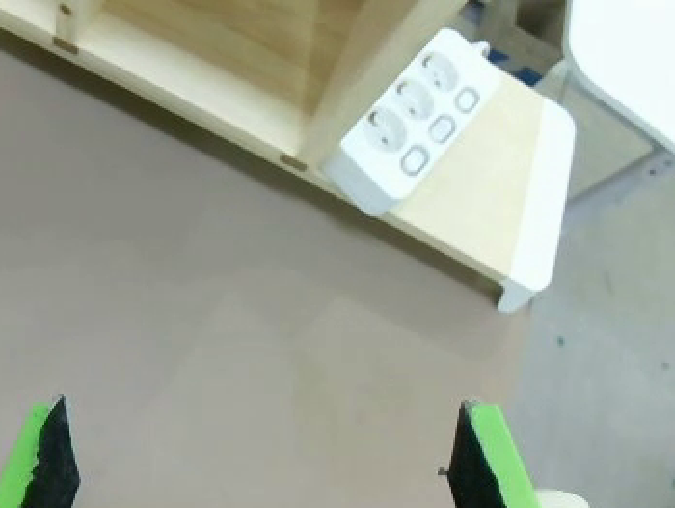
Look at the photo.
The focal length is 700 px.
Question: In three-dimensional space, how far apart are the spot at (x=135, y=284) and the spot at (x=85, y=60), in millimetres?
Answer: 171 mm

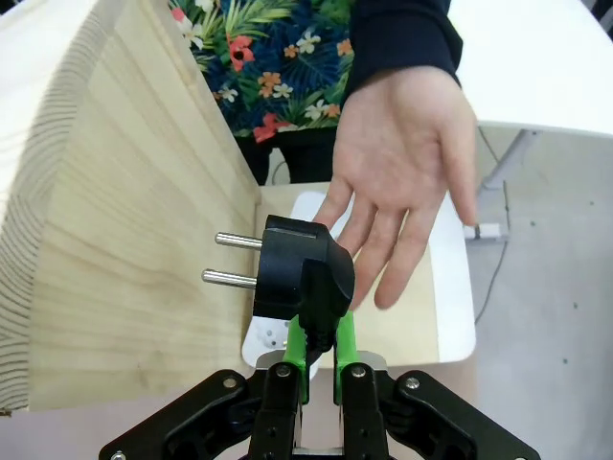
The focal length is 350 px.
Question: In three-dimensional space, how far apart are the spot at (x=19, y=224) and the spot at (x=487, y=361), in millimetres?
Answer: 1374 mm

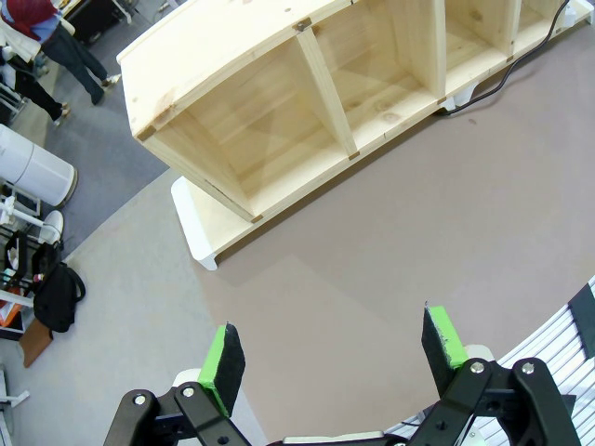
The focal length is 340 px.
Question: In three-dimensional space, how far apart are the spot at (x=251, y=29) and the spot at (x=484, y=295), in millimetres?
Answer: 483 mm

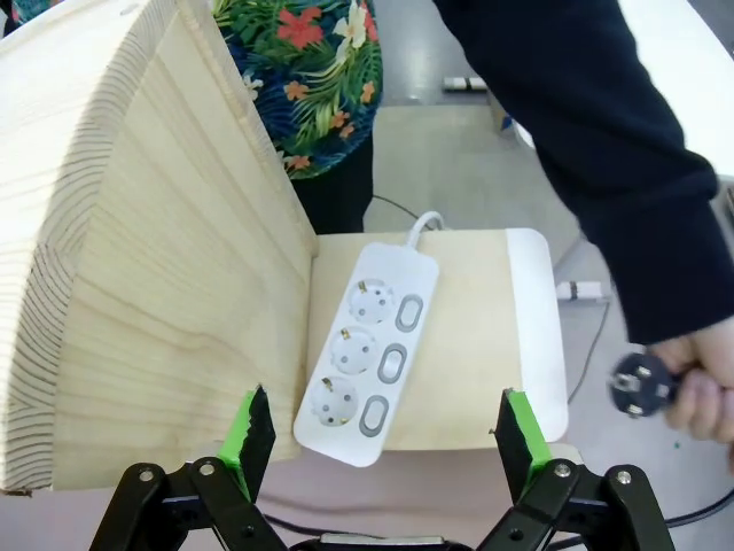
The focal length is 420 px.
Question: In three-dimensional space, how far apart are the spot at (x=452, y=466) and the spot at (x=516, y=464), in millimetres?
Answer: 281 mm

